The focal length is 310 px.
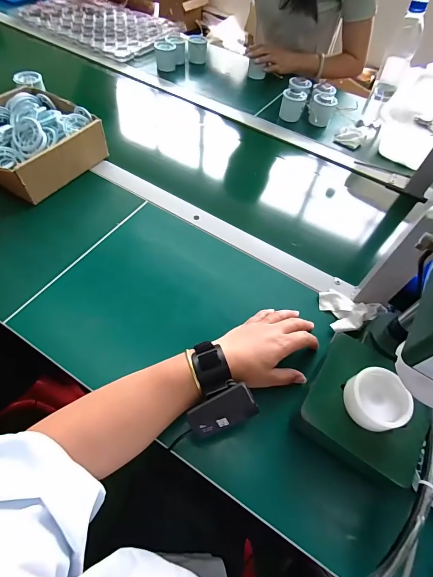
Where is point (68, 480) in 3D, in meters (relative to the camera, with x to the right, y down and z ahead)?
(-0.126, 0.163, 0.262)

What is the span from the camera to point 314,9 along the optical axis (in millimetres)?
783

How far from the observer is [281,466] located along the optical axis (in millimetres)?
393

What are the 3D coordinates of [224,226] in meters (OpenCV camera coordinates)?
(0.015, -0.108, 0.533)

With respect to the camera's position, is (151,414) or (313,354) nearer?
(151,414)

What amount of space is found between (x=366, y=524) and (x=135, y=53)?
44.89 inches

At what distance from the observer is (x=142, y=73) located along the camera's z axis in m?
0.882

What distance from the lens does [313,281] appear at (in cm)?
49.4

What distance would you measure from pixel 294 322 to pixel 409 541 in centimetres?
24.3

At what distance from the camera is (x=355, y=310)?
0.433 m

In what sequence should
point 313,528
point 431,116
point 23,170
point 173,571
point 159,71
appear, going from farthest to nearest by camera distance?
point 159,71
point 431,116
point 23,170
point 313,528
point 173,571

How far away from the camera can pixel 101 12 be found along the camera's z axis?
102.9 centimetres

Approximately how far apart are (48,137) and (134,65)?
1.661ft

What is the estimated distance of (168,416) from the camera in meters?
0.321

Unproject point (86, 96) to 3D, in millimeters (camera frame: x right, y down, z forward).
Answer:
(-728, -1079, 1727)

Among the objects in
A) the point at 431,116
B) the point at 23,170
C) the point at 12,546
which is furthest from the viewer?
the point at 431,116

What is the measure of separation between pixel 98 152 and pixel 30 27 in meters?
0.753

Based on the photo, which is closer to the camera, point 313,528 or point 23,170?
point 313,528

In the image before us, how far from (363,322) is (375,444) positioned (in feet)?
0.536

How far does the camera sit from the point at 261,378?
1.157ft

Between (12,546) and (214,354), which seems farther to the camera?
(214,354)

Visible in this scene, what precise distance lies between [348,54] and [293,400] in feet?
3.385

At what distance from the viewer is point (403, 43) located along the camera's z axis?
0.643 m
